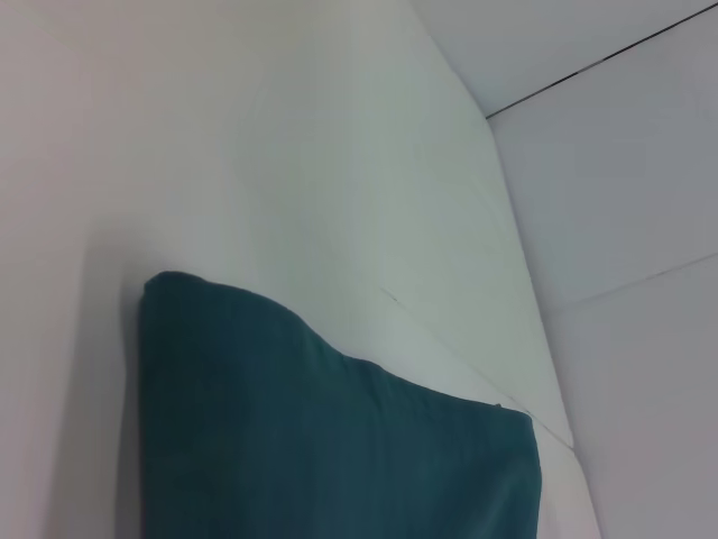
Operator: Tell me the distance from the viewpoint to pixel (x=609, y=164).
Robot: Approximately 100.6 cm
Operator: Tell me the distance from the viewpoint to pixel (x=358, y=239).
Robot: Approximately 50.2 cm
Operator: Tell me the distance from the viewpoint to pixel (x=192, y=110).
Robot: Approximately 37.1 cm
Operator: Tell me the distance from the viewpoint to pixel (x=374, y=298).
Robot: Approximately 48.8 cm
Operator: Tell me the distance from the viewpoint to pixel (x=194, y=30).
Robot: Approximately 40.6 cm
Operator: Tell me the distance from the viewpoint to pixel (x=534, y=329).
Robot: Approximately 91.8 cm
